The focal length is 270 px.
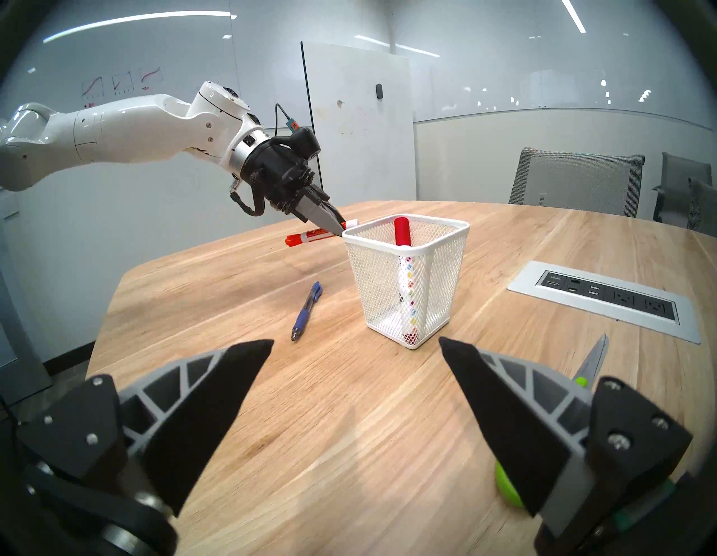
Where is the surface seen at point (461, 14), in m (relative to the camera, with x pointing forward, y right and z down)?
(1.990, 0.944, -2.282)

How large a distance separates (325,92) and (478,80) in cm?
136.6

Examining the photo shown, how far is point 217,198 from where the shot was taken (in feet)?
6.122

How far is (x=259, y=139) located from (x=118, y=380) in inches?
13.40

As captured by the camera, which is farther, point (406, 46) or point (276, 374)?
point (406, 46)

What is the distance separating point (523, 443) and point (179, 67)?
89.40 inches

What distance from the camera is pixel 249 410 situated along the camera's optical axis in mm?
213

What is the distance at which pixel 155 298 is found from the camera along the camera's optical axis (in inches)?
17.46

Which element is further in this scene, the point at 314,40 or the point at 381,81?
the point at 381,81

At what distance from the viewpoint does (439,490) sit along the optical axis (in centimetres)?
14.2

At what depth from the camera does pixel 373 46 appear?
2.424 meters

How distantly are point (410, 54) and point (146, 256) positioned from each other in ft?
9.721

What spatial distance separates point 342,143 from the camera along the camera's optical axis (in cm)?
215.4

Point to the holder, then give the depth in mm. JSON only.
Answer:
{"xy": [407, 280], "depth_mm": 222}

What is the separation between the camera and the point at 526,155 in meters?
0.957

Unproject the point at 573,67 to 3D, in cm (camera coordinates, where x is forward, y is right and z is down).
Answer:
(159.3, 164.2, -152.7)

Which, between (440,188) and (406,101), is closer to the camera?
(406,101)

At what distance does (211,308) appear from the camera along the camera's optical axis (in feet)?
1.280
